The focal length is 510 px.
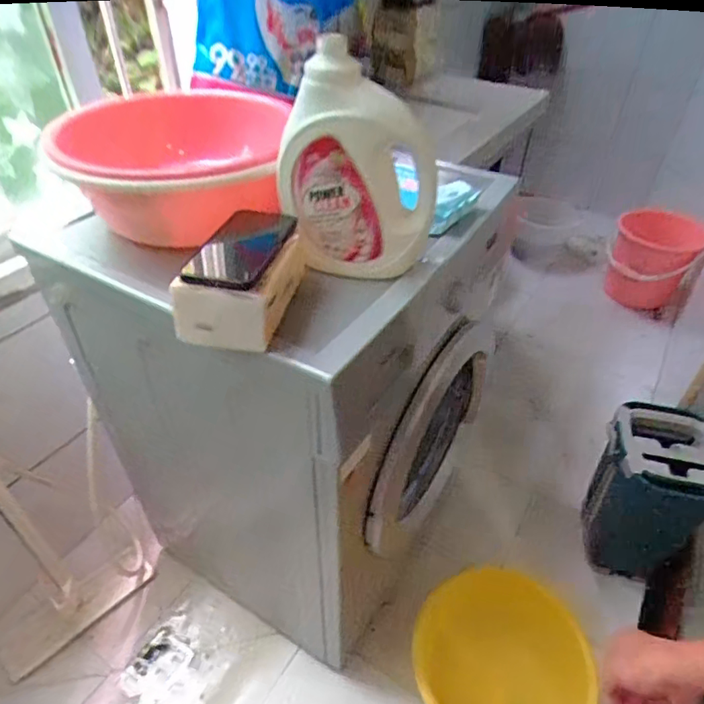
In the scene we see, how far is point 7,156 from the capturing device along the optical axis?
0.87 metres

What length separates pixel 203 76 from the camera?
2.647ft

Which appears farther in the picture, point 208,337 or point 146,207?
point 146,207

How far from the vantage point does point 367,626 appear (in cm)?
111.1

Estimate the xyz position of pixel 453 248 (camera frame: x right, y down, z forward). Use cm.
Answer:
(15.0, -15.3, 76.2)

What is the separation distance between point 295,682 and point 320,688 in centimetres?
5.1

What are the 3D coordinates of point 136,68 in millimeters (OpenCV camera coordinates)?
(-1018, -1339, 2421)

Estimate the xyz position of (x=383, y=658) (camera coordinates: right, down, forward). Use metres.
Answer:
(0.069, 0.666, 1.112)

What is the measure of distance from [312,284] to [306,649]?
0.85 m

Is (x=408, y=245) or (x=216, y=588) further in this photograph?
(x=216, y=588)

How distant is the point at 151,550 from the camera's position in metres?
1.23

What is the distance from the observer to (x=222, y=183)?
0.61 metres

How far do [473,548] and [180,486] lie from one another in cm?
72.2

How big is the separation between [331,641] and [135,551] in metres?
0.51

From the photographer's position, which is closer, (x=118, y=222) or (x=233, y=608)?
(x=118, y=222)

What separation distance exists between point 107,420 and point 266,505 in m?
0.36

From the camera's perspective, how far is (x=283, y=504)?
1067mm

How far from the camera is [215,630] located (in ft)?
3.70

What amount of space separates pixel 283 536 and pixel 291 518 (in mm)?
48

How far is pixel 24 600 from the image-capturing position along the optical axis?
44.27 inches

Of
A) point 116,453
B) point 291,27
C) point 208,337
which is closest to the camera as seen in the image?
point 208,337

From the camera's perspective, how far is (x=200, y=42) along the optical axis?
808 millimetres

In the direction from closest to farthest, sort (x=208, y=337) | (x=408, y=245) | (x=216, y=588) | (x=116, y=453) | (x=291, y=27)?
1. (x=208, y=337)
2. (x=408, y=245)
3. (x=291, y=27)
4. (x=116, y=453)
5. (x=216, y=588)
